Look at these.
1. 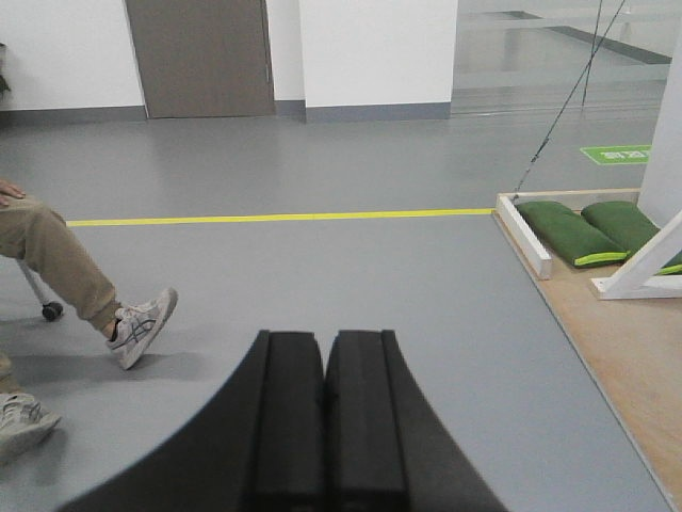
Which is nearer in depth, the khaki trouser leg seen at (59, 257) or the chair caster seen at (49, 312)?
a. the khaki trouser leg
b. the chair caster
a. the khaki trouser leg
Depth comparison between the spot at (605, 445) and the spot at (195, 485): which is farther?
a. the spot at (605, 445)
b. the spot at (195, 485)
a. the spot at (605, 445)
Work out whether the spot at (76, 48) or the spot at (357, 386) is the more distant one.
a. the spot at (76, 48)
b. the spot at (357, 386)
a. the spot at (76, 48)
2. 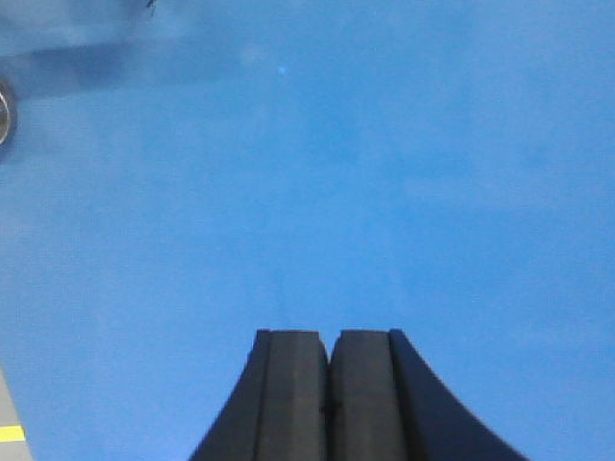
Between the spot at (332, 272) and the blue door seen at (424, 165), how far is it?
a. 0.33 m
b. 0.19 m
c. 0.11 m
c. 0.11 m
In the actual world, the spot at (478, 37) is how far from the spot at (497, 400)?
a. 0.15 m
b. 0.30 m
b. 0.30 m
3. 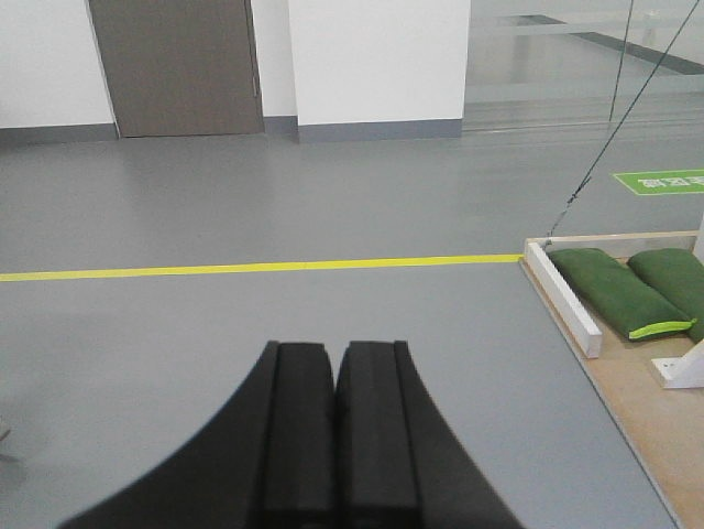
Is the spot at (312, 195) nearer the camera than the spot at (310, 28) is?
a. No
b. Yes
b. Yes
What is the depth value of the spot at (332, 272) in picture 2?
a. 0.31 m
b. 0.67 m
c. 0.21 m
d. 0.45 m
d. 0.45 m
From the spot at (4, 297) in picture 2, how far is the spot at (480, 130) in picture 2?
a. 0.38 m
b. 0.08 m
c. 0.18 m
a. 0.38 m
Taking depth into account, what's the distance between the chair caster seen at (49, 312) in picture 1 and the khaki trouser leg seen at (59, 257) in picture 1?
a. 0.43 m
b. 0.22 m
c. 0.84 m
a. 0.43 m
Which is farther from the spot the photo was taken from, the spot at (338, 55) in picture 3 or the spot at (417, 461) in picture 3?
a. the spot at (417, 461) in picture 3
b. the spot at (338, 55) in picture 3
b. the spot at (338, 55) in picture 3
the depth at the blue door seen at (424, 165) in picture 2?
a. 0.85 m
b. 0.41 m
b. 0.41 m
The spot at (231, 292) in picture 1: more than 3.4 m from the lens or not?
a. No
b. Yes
a. No
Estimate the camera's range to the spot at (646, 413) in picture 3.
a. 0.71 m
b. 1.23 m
b. 1.23 m
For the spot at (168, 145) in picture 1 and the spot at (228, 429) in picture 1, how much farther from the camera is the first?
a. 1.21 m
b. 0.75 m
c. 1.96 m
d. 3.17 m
d. 3.17 m
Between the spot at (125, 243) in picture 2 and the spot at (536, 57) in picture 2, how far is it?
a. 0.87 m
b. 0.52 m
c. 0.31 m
c. 0.31 m
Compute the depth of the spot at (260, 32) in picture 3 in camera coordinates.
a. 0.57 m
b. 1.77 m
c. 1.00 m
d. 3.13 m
d. 3.13 m
